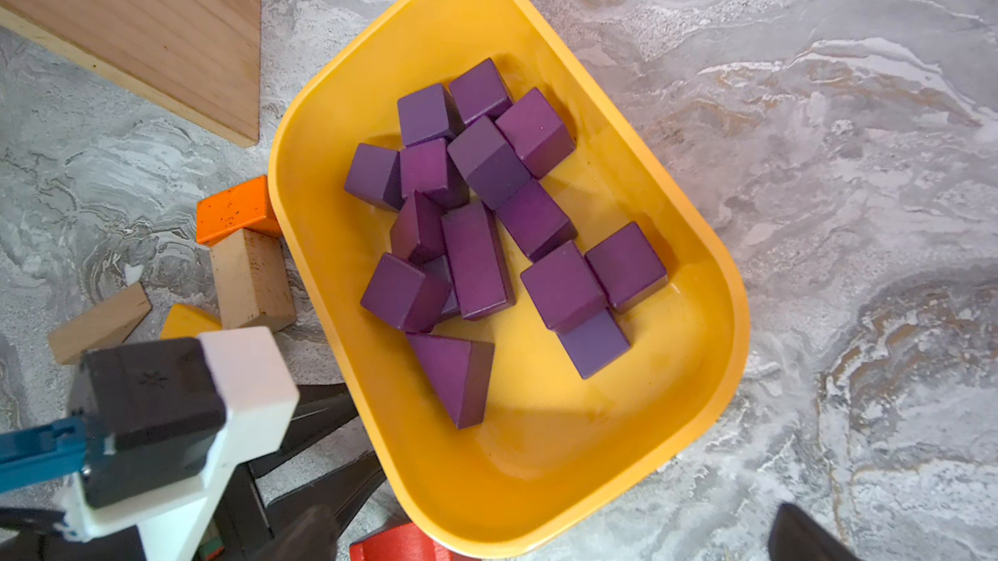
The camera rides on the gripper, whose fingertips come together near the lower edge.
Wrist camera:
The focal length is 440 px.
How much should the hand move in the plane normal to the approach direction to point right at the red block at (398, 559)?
7.8 cm to the left; 13.8 cm down
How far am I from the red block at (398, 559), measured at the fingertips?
roughly 18.0 cm
